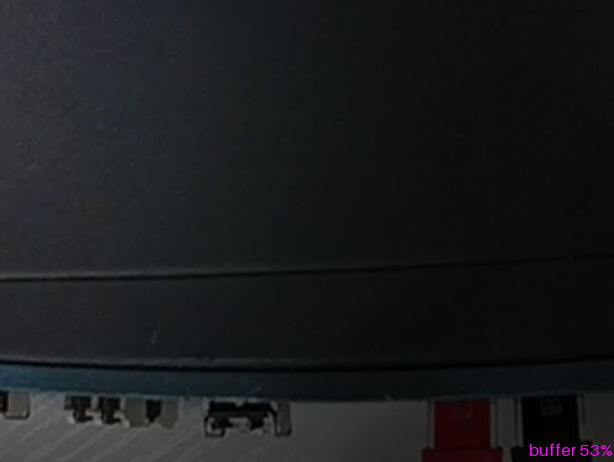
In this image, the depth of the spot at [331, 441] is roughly 15.1 cm.
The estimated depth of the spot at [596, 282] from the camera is 10.4 cm.
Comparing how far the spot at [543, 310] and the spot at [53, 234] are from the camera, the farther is the spot at [53, 234].
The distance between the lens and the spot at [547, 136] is 11.3 cm.
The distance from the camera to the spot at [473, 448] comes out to 11.4 cm.
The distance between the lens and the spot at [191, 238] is 12.4 cm.
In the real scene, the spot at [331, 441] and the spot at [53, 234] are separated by 7.1 cm, point to point.
